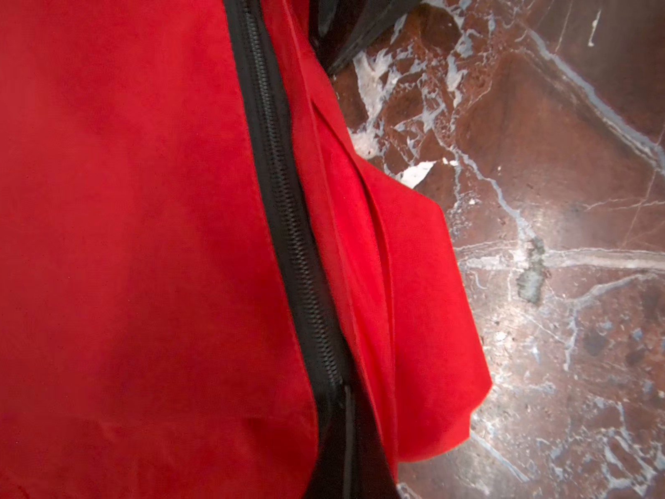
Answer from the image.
Seen from the camera, the point at (547, 30) lies at a depth of 12.3 centimetres.
The range from the camera to the point at (557, 250) is 11.8 centimetres.
The distance from the camera to the point at (507, 298) is 12.2 centimetres.
From the viewpoint of this photo, the point at (62, 263) is 14.0 centimetres away.
Measured from the camera, the point at (427, 161) is 13.3 centimetres away.
The point at (472, 255) lies at roughly 12.6 centimetres from the camera.
Straight-line distance, the point at (557, 250) to the point at (472, 255): 3.6 centimetres.
From the viewpoint of this photo, the point at (58, 371) is 13.9 centimetres away.
